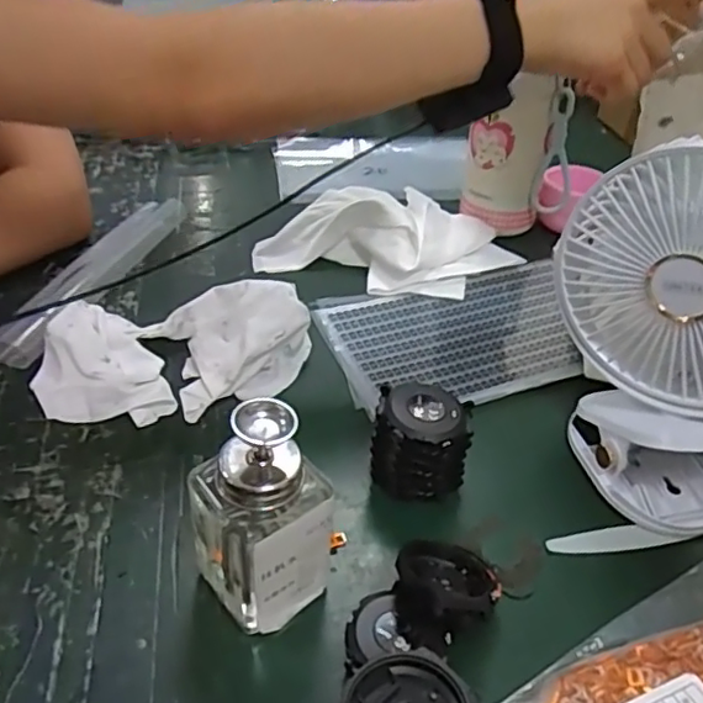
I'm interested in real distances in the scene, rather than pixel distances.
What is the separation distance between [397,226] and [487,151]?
11.3cm

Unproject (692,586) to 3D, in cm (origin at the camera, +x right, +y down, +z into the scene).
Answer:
(18.3, 12.6, 37.1)

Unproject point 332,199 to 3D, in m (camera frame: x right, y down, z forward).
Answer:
(-0.017, -0.135, 0.610)

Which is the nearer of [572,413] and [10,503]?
[10,503]

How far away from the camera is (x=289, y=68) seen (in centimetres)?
36.9

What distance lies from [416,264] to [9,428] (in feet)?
1.037

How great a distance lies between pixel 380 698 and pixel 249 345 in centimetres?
26.4

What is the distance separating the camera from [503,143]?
59.2 cm

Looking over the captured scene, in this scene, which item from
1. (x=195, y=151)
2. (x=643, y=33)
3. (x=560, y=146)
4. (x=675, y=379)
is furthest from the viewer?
(x=195, y=151)

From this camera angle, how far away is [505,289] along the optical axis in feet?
1.860

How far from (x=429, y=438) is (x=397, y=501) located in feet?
0.185

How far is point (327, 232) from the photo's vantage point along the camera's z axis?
594 mm

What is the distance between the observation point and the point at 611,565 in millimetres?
382

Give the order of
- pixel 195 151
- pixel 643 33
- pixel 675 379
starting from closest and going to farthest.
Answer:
1. pixel 675 379
2. pixel 643 33
3. pixel 195 151

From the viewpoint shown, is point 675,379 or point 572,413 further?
point 572,413

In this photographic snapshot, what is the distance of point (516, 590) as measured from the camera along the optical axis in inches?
14.52

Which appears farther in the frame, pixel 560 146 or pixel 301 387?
pixel 560 146

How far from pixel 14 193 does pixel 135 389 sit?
0.215m

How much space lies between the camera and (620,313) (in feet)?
1.341

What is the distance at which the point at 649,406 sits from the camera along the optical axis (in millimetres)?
417

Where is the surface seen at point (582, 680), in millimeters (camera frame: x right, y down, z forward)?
(108, 153, 321)

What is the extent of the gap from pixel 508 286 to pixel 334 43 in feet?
0.855

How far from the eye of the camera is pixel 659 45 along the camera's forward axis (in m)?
0.466
